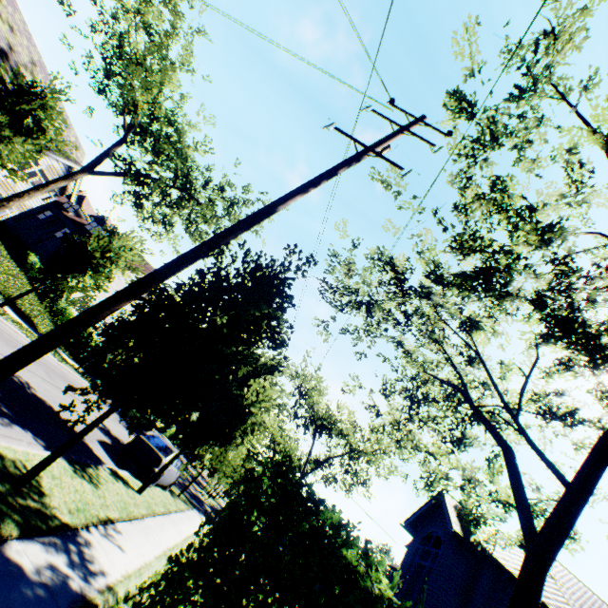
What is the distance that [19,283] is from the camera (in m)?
22.9

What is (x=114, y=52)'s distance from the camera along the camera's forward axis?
1689 cm

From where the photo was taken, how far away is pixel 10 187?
24656 millimetres

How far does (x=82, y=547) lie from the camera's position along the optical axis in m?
5.26

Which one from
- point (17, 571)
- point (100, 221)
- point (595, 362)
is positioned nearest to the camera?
point (17, 571)

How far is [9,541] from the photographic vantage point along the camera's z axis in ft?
13.0

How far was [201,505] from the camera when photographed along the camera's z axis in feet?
76.7

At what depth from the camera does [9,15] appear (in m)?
22.1

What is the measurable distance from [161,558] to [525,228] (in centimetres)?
1298

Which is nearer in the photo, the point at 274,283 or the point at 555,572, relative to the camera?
the point at 274,283

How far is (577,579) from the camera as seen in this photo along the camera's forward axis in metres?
17.5

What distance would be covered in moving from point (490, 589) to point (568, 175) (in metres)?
15.9

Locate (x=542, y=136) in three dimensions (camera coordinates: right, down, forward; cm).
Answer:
(644, -452, 820)

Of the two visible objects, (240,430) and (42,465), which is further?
(240,430)

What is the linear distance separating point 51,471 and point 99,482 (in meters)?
2.36

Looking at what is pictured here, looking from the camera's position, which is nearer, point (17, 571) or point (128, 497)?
point (17, 571)

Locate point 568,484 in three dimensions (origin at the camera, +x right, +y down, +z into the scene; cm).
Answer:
(574, 390, 659)

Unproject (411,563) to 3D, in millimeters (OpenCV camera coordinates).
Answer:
(5581, 13448, 15734)

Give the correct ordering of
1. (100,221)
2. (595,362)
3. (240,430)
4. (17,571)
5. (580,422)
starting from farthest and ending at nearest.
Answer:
(100,221) > (240,430) > (580,422) > (595,362) > (17,571)

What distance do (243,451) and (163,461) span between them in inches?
270

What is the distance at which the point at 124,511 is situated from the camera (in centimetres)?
830

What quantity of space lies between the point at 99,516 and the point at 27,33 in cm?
3570

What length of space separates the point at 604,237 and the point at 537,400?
4961 millimetres
